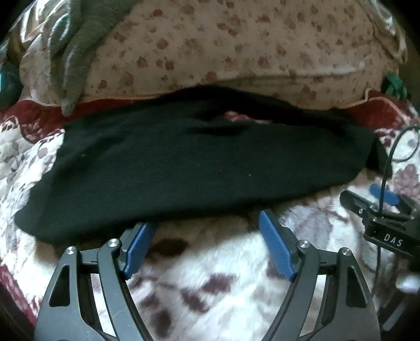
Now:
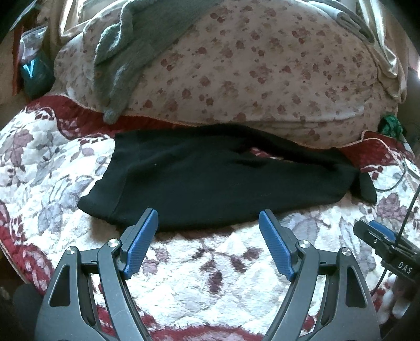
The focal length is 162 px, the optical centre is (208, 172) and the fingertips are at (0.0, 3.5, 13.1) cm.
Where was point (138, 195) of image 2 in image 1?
[63, 196]
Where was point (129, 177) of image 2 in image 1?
[58, 176]
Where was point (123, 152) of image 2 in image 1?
[66, 146]
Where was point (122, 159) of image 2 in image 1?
[67, 154]
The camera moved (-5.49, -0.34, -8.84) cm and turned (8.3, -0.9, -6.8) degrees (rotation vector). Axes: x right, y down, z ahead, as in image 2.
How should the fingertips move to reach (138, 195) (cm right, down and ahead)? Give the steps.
In image 1: (63, 196)
Lens distortion: too large to triangulate
Estimated depth ~ 19.7 cm
Right of the camera ~ -9.2 cm
Down from the camera ~ 3.1 cm
Offset = (right, down, depth) - fingertips = (-9.2, 3.1, 19.7) - (0.0, 3.5, 13.1) = (-9.2, -0.4, 6.6) cm
Would the fingertips close on that exact spot? no
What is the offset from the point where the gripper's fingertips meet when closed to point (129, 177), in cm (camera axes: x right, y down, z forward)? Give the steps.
In image 1: (58, 176)
Lens distortion: too large to triangulate
Estimated depth ~ 20.7 cm
Right of the camera ~ -11.0 cm
Down from the camera ~ 0.8 cm
Offset = (right, down, depth) - fingertips = (-11.0, 0.8, 20.7) - (0.0, 3.5, 13.1) = (-11.0, -2.7, 7.6) cm
Would the fingertips close on that exact spot? no
